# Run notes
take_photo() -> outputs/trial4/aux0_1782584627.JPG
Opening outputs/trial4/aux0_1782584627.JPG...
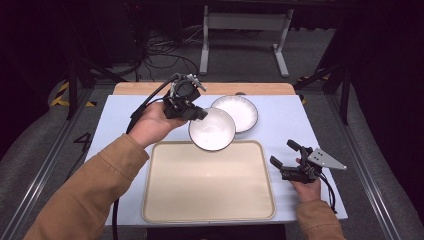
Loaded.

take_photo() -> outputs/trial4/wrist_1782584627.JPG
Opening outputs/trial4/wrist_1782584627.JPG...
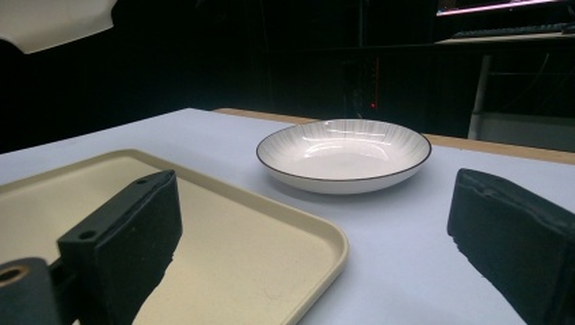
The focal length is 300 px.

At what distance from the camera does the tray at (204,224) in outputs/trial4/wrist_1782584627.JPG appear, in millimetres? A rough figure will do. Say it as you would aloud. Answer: Two hundred forty-seven millimetres.
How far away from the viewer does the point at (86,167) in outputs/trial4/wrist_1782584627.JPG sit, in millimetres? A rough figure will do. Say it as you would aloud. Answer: Three hundred eighty-four millimetres.
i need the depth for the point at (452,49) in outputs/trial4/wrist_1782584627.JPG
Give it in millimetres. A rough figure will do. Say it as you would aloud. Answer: Nine hundred seventy-six millimetres.
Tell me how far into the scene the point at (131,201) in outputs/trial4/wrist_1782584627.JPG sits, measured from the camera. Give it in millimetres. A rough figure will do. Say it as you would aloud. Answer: Sixty-nine millimetres.
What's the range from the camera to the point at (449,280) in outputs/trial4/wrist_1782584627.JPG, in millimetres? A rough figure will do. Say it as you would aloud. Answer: One hundred seventy-seven millimetres.
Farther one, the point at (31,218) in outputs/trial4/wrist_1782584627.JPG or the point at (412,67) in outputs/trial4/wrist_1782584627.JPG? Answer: The point at (412,67) in outputs/trial4/wrist_1782584627.JPG.
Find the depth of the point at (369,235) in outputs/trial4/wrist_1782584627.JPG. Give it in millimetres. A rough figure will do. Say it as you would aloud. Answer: Two hundred twenty-one millimetres.
